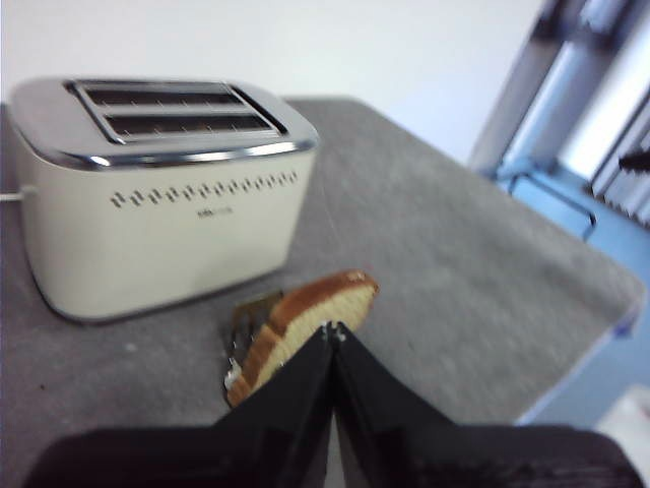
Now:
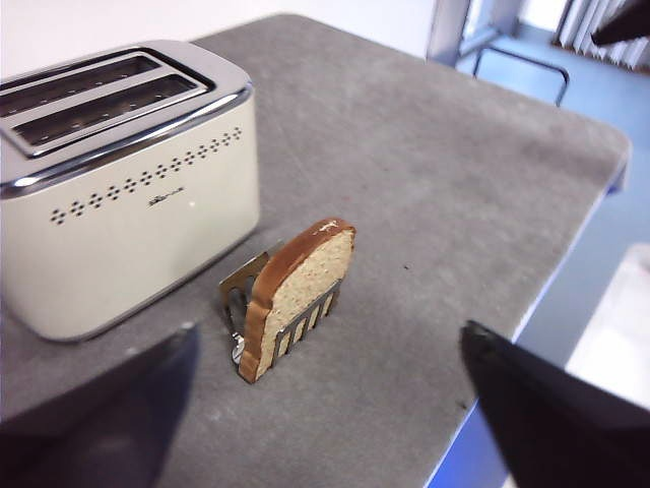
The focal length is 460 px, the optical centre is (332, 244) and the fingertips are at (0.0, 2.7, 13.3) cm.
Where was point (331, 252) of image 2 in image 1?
[351, 301]
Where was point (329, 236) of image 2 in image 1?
[354, 285]
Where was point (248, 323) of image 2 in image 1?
[254, 346]
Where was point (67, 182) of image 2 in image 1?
[136, 172]
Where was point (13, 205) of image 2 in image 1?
[83, 178]
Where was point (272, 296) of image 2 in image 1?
[288, 323]
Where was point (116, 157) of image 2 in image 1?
[184, 164]
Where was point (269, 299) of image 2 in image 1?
[284, 325]
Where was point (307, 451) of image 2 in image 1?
out of view
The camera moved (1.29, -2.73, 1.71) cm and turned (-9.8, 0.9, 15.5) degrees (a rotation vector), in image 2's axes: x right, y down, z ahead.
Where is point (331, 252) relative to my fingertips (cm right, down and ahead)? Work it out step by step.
Same point in image 1: (351, 301)
Lens distortion: small
Without the rotation = (351, 301) rotated by (9.8, -0.9, -15.5) degrees = (348, 217)
Shift in y = 217 - 252 = -35 px
Pixels from centre = 217 - 244 = -27 px
Depth = (focal length * move down - pixels from centre * move ahead) / shift = (460 * (-2.73) - (-27) * 1.71) / (-35) = (-1255.8 - (-46.17)) / (-35) = -1209.63 / (-35) = 34.6 cm
Right of the camera = (x - centre x) * depth / focal length = (331 - 332) * 34.6 / 460 = -0.1 cm
Down from the camera = (y - centre y) * depth / focal length = (252 - 244) * 34.6 / 460 = 0.6 cm
Offset = (right, down, depth) - fingertips = (-0.1, 0.6, 34.6) - (0.0, 2.7, 13.3) = (-0.1, -2.1, 21.3) cm
Between the fingers? no
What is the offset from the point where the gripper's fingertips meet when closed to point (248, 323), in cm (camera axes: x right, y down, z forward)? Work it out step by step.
Same point in image 1: (254, 346)
Lens distortion: small
Without the rotation = (254, 346) rotated by (9.8, -0.9, -15.5) degrees = (268, 284)
Shift in y = 284 - 323 = -39 px
Pixels from centre = 284 - 244 = 40 px
Depth = (focal length * move down - pixels from centre * move ahead) / shift = (460 * (-2.73) - 40 * 1.71) / (-39) = (-1255.8 - 68.4) / (-39) = -1324.2 / (-39) = 34.0 cm
Right of the camera = (x - centre x) * depth / focal length = (248 - 332) * 34.0 / 460 = -6.2 cm
Down from the camera = (y - centre y) * depth / focal length = (323 - 244) * 34.0 / 460 = 5.8 cm
Offset = (right, down, depth) - fingertips = (-6.2, 5.8, 34.0) - (0.0, 2.7, 13.3) = (-6.2, 3.1, 20.7) cm
Between the fingers? no
